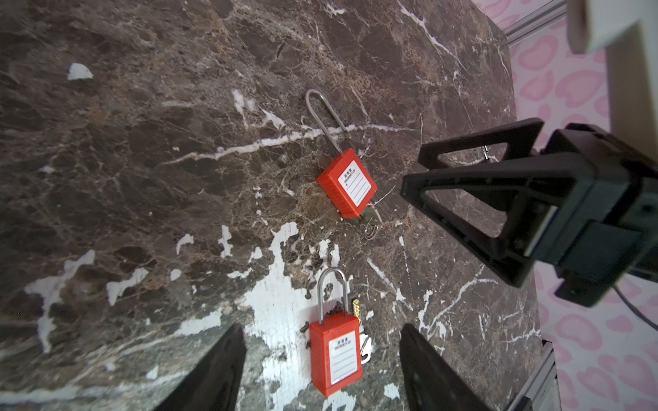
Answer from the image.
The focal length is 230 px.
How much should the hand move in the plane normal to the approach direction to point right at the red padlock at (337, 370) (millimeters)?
right 15, then down 99
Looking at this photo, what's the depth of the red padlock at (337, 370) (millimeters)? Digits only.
178
